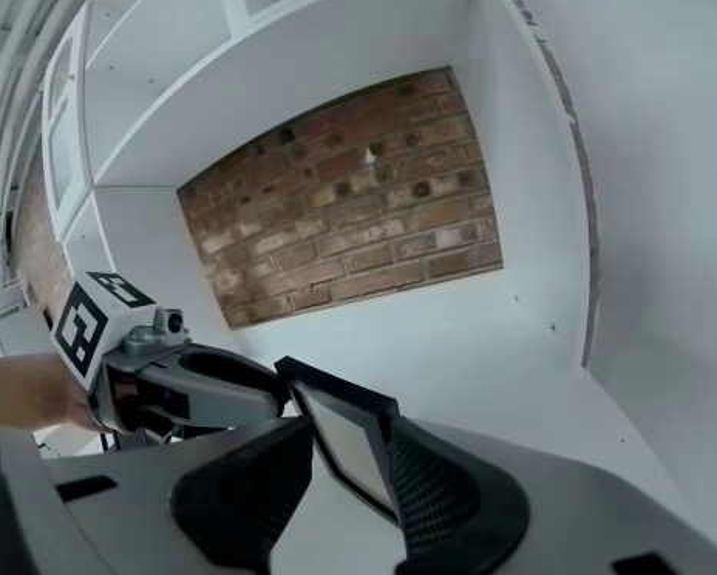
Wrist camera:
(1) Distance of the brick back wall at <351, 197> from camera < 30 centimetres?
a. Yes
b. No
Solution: b
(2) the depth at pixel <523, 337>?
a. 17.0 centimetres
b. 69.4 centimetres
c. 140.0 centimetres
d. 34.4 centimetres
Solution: d
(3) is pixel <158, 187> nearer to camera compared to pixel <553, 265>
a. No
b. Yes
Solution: a
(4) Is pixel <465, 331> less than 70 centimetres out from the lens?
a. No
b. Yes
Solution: b
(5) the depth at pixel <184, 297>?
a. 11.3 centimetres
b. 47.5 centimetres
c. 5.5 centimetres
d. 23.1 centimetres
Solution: b
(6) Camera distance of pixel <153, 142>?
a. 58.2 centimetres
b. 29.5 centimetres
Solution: b
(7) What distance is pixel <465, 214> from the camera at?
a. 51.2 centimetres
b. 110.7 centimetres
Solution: a
